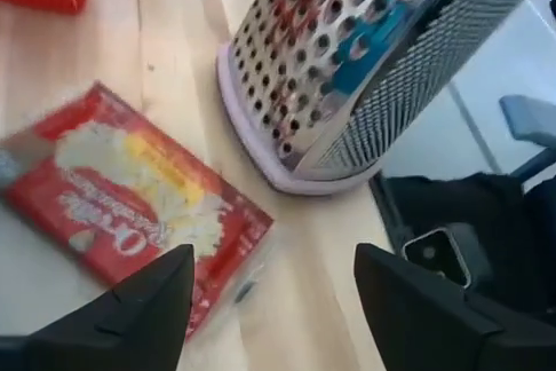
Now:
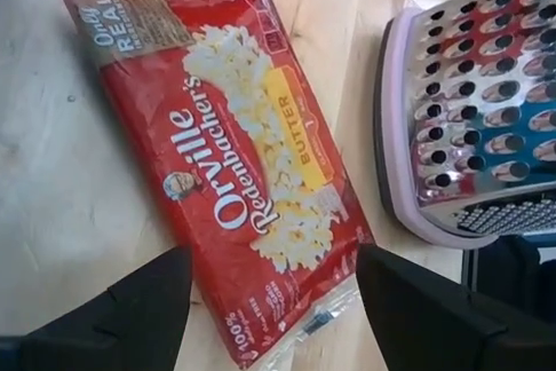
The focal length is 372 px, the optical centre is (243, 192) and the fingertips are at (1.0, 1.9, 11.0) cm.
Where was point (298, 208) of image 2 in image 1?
[187, 219]
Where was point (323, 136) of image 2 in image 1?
[190, 162]
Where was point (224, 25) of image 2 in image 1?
[79, 126]
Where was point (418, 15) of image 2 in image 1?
[231, 44]
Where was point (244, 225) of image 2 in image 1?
[145, 246]
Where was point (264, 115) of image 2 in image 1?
[134, 168]
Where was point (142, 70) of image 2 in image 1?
[27, 181]
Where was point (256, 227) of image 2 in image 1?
[156, 244]
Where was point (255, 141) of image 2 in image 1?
[134, 188]
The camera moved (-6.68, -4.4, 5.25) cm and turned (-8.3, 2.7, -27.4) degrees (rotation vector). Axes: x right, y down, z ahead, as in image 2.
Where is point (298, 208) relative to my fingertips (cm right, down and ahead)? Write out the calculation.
In image 1: (187, 219)
Lens distortion: small
With the camera's turn undone = (187, 219) rotated by (8.3, -2.7, 27.4) degrees = (176, 134)
Disparity in x = 176 − 298 = -122 px
Pixels from centre = 176 − 243 = -67 px
Depth = (focal length × move right − pixels from centre × move ahead) / disparity = (372 × (-6.68) − (-67) × 5.25) / (-122) = (-2484.96 − (-351.75)) / (-122) = -2133.21 / (-122) = 17.5 cm
Right of the camera = (x − centre x) × depth / focal length = (298 − 243) × 17.5 / 372 = 2.6 cm
Down from the camera = (y − centre y) × depth / focal length = (208 − 192) × 17.5 / 372 = 0.8 cm
Offset = (right, down, depth) − fingertips = (2.6, 0.8, 17.5) − (1.0, 1.9, 11.0) = (1.6, -1.1, 6.5) cm
Is that point where the fingertips would close? no
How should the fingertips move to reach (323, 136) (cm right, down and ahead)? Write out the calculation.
In image 1: (190, 162)
Lens distortion: small
With the camera's turn undone = (190, 162) rotated by (8.3, -2.7, 27.4) degrees = (204, 82)
Disparity in x = 204 − 323 = -119 px
Pixels from centre = 204 − 243 = -39 px
Depth = (focal length × move right − pixels from centre × move ahead) / disparity = (372 × (-6.68) − (-39) × 5.25) / (-119) = (-2484.96 − (-204.75)) / (-119) = -2280.21 / (-119) = 19.2 cm
Right of the camera = (x − centre x) × depth / focal length = (323 − 243) × 19.2 / 372 = 4.1 cm
Down from the camera = (y − centre y) × depth / focal length = (136 − 192) × 19.2 / 372 = -2.9 cm
Offset = (right, down, depth) − fingertips = (4.1, -2.9, 19.2) − (1.0, 1.9, 11.0) = (3.1, -4.8, 8.2) cm
Is that point where the fingertips would close? no
